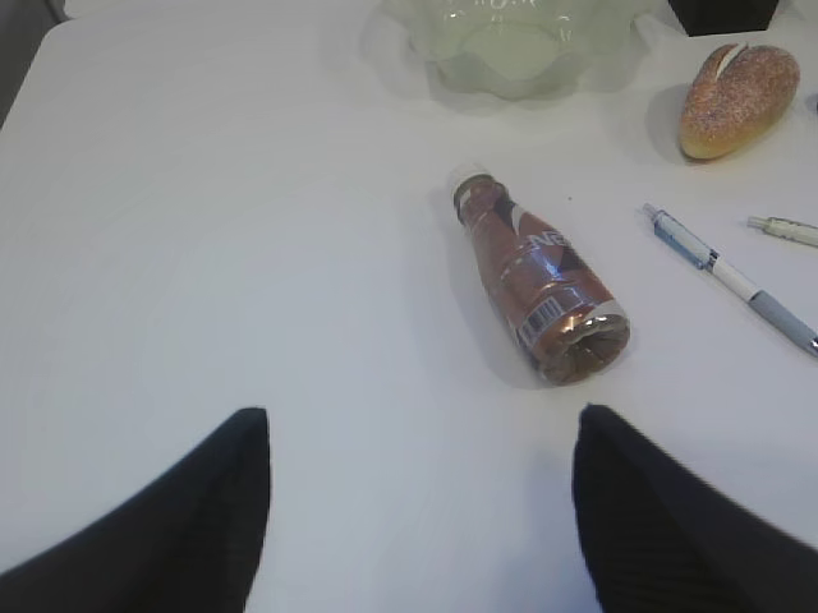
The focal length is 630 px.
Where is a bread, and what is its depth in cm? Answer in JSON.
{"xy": [738, 101], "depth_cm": 42.9}
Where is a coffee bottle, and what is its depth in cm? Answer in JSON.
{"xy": [537, 282], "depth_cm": 33.9}
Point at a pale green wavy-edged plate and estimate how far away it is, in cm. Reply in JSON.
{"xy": [511, 52], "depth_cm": 55.4}
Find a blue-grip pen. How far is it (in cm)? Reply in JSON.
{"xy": [729, 273], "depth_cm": 39.5}
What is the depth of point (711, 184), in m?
0.455
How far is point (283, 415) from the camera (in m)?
0.360
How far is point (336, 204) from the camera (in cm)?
46.1
